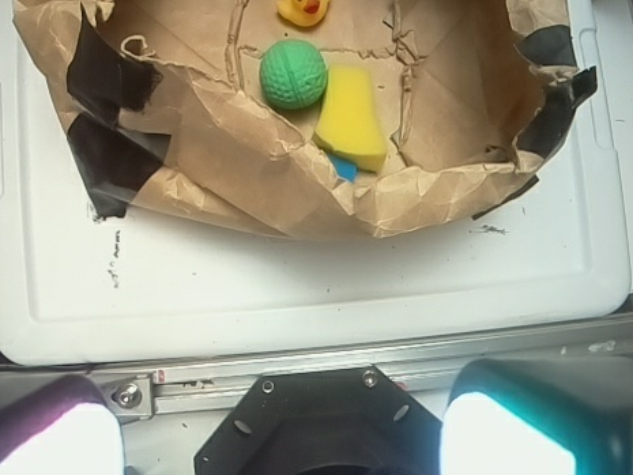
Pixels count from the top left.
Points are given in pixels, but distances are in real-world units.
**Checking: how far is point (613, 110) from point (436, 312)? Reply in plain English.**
Measured in 3D, the distance from point (613, 110) to point (436, 312) is 18.6 cm.

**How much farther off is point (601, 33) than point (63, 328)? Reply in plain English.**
With point (63, 328) set to zero depth, point (601, 33) sits at 5.0 cm.

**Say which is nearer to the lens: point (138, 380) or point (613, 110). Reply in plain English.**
Depth-wise, of point (138, 380) and point (613, 110), the nearer is point (138, 380).

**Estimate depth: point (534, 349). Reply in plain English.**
The camera is separated from point (534, 349) by 29.6 cm.

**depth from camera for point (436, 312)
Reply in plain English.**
The scene depth at point (436, 312) is 28.8 cm.

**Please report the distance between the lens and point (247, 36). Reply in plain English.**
The photo places point (247, 36) at a depth of 29.0 cm.

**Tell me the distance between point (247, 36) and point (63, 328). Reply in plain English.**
Going straight from point (247, 36) to point (63, 328) covers 22.3 cm.

